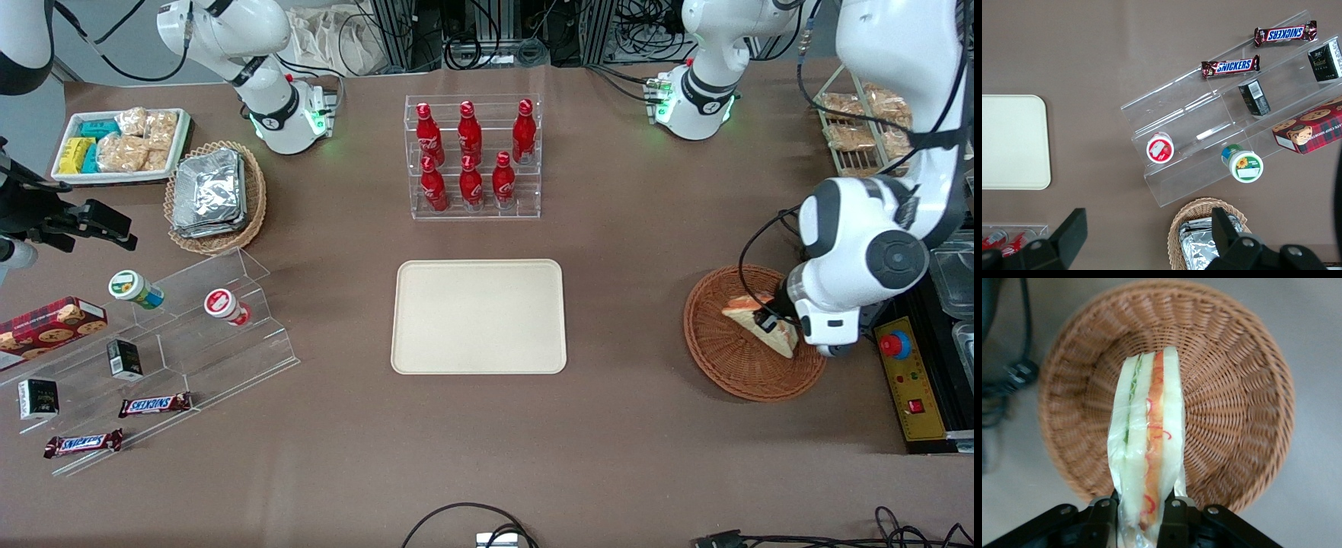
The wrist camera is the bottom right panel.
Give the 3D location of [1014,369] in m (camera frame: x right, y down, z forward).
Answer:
(-0.199, -0.063, 0.288)

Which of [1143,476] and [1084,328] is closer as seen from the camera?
[1143,476]

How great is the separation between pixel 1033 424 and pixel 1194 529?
316mm

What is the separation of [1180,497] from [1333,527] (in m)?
0.306

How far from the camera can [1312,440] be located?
11.13 inches

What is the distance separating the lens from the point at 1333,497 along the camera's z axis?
29.4 centimetres

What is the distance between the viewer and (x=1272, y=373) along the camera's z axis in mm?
221

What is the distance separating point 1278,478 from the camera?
0.299 m

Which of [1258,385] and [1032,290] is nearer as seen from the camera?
[1258,385]

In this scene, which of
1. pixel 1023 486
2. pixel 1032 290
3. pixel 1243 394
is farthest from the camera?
pixel 1023 486

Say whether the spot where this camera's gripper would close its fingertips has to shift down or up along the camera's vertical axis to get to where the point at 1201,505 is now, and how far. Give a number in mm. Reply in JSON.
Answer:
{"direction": "down", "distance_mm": 62}

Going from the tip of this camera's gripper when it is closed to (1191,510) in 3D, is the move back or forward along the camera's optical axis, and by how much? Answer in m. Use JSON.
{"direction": "back", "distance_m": 0.047}

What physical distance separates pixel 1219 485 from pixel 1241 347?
17.1cm

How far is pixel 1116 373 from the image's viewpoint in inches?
11.28

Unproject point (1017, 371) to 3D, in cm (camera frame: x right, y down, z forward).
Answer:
(-19.5, -5.9, 28.9)

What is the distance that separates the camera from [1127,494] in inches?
4.84

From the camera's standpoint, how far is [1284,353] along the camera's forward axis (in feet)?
0.870

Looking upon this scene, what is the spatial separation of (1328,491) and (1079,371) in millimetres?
368

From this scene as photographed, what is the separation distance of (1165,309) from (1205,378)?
0.304 feet

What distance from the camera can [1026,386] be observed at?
308mm

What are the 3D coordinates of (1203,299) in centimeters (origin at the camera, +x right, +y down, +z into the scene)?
(4.0, -11.7, 21.8)

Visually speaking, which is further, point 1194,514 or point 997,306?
point 997,306

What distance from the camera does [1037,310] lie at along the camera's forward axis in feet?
0.970

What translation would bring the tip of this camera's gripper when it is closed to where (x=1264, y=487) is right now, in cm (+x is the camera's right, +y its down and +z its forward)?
(12.5, 2.7, 8.0)

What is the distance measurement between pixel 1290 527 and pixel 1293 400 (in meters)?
0.203

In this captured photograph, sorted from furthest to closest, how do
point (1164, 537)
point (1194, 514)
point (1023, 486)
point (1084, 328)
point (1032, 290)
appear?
point (1023, 486) → point (1032, 290) → point (1084, 328) → point (1194, 514) → point (1164, 537)

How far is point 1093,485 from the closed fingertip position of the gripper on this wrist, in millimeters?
155
